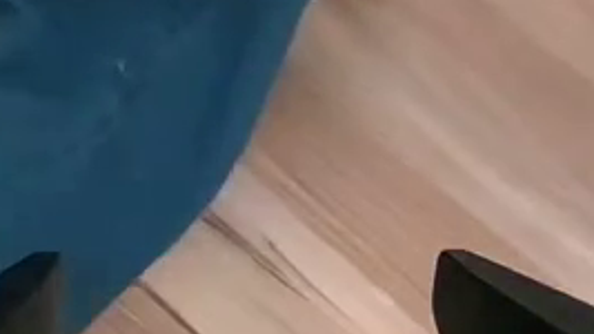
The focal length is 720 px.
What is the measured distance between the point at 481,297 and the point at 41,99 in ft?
0.398

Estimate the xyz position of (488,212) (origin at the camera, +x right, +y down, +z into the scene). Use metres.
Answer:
(0.041, 0.010, 0.167)

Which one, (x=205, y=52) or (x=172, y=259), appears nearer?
(x=205, y=52)

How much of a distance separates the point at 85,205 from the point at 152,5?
0.055 meters

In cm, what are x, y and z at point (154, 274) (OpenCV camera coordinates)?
(-4.3, 3.2, 21.4)

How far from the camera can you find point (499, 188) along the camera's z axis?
16.4 centimetres

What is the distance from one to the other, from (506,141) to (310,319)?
7.2 cm

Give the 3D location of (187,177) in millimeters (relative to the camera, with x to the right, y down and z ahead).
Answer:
(-25, 2, 165)

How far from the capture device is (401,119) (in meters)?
0.166

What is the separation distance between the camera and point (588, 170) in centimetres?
15.5

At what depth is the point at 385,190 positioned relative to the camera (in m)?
0.174

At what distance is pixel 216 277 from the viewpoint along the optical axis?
0.672 feet

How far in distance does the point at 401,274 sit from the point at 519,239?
1.15 inches

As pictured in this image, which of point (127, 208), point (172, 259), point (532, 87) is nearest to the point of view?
point (532, 87)

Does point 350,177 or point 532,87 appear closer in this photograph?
point 532,87

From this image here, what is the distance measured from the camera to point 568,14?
145 millimetres

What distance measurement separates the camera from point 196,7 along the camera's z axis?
0.502 feet

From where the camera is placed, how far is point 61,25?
0.163 m

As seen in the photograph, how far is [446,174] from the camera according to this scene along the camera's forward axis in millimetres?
167

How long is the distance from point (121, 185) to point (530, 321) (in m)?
0.111

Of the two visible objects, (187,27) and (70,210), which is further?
(70,210)

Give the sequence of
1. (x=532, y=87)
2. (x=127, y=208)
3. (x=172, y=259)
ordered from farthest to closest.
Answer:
1. (x=172, y=259)
2. (x=127, y=208)
3. (x=532, y=87)
